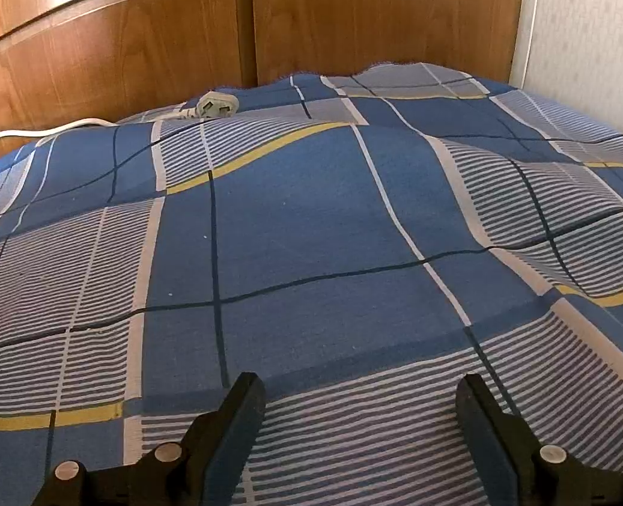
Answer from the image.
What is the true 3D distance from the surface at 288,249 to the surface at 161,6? Around 13.9 in
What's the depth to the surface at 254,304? Around 5.9 in
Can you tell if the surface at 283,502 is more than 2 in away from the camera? Yes
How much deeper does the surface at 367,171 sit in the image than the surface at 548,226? Around 1.4 in
